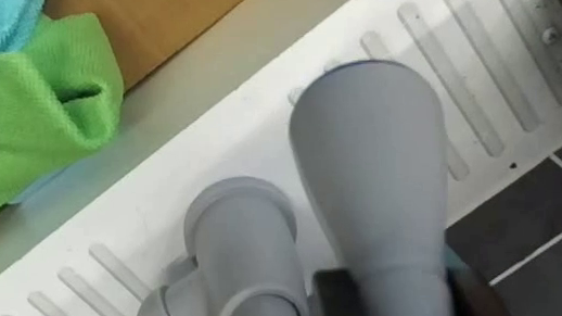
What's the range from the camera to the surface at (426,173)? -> About 17.3 centimeters
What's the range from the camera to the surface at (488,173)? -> About 36.4 centimeters
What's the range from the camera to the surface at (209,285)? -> About 31.1 centimeters
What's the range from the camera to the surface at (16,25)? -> About 35.5 centimeters
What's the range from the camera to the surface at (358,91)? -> About 18.0 centimeters
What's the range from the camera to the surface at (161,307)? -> About 31.1 centimeters
